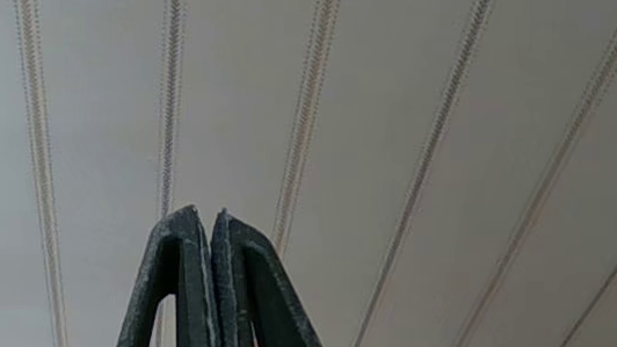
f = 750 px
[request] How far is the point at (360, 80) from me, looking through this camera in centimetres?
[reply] about 69.0 cm
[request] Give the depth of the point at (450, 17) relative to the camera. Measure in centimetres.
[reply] about 65.6 cm
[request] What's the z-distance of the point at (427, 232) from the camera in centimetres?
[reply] about 82.9 cm
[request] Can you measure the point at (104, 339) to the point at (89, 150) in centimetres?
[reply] about 32.1 cm
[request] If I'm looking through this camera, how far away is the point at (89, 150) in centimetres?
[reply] about 71.2 cm
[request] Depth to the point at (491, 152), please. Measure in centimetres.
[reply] about 75.9 cm
